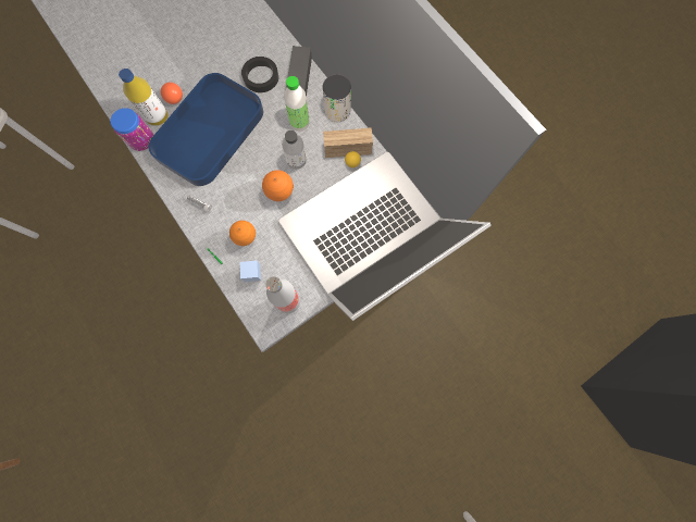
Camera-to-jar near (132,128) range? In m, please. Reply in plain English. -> Looking through the camera, the jar near (132,128) is about 1.051 m away.
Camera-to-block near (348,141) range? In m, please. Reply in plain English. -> Looking through the camera, the block near (348,141) is about 1.084 m away.
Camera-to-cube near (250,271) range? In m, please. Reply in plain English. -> Looking through the camera, the cube near (250,271) is about 1.020 m away.
